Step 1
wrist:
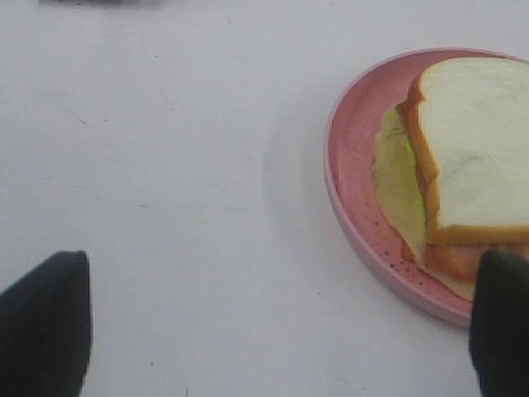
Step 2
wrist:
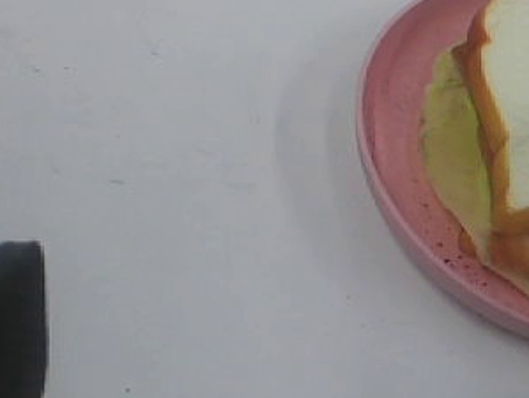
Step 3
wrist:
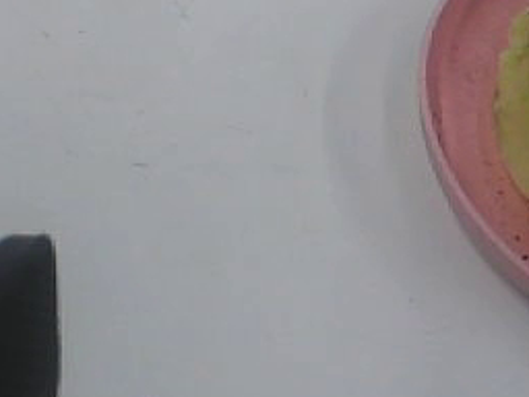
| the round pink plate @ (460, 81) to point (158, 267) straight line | 145mm |
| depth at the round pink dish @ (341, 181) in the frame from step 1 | 427mm |
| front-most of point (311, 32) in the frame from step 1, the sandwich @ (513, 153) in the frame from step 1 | the sandwich @ (513, 153) in the frame from step 1 |
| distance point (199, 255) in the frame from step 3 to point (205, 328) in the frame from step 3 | 29mm |
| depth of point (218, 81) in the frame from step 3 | 447mm |
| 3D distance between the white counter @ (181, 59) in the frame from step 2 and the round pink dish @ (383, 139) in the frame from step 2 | 118mm |
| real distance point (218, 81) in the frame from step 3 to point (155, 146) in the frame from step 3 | 41mm |
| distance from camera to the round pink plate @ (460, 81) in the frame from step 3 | 430mm |
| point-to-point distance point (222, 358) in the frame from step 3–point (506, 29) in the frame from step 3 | 186mm |
